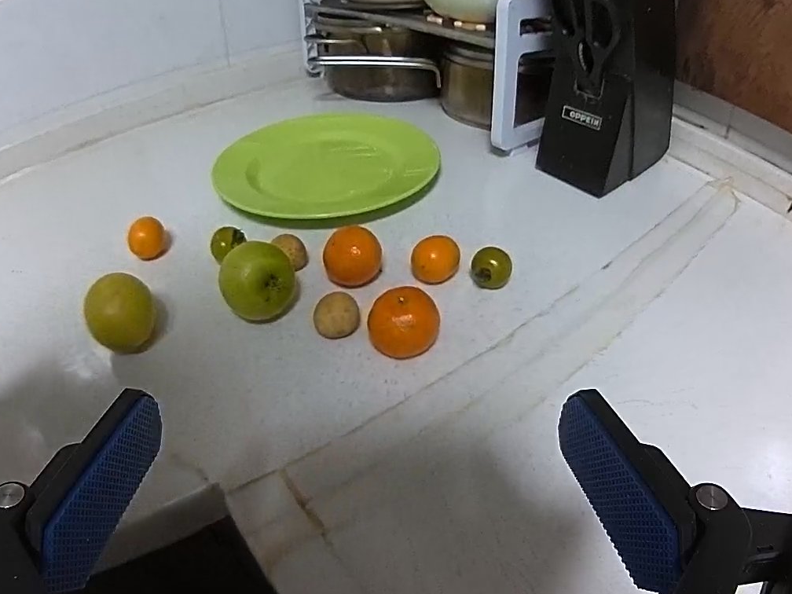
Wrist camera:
- Is the statement that the knife block @ (609, 116) outsizes the orange @ (403, 322) in real life untrue?
A. no
B. yes
- A
- Which is horizontally closer to the left edge of the image, the orange @ (403, 322) or the knife block @ (609, 116)?
A. the orange
B. the knife block
- A
- Would choosing the knife block @ (609, 116) be an error if the request was for whichever of the knife block @ (609, 116) and the orange @ (403, 322) is further right in the image?
A. yes
B. no
- B
- In a smallest-to-largest lineup, would putting the knife block @ (609, 116) after the orange @ (403, 322) be a mistake?
A. no
B. yes
- A
